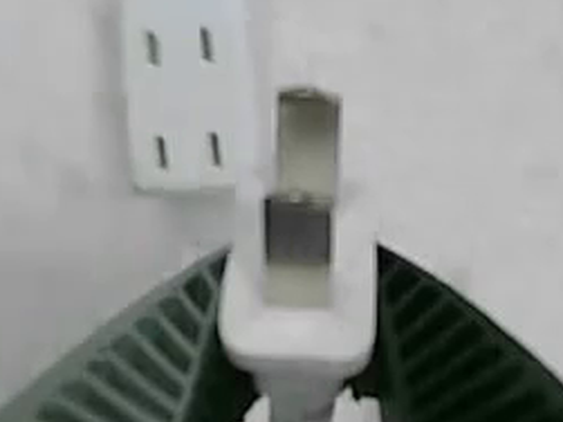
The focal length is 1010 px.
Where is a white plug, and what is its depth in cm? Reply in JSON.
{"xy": [301, 277], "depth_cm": 11.3}
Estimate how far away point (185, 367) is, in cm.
10.6
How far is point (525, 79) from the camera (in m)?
0.211
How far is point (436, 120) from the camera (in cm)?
21.6
